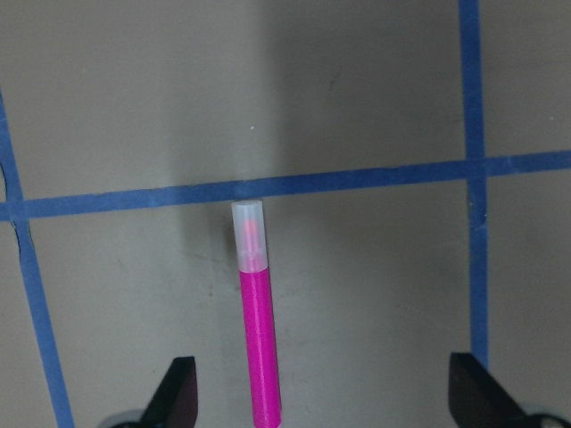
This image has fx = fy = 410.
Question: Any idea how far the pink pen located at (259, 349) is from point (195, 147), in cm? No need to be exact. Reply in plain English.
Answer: Measured point to point, the pink pen located at (259, 349) and point (195, 147) are 11 cm apart.

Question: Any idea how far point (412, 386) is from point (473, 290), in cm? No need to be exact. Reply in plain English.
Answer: Measured point to point, point (412, 386) and point (473, 290) are 7 cm apart.

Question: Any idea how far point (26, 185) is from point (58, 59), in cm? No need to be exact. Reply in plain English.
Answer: Measured point to point, point (26, 185) and point (58, 59) are 7 cm apart.

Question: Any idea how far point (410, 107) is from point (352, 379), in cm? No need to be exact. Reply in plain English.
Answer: Measured point to point, point (410, 107) and point (352, 379) are 15 cm apart.

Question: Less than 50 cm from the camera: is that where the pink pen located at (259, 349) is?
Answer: Yes.

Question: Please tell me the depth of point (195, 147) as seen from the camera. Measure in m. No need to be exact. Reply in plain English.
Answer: Point (195, 147) is at a depth of 0.21 m.

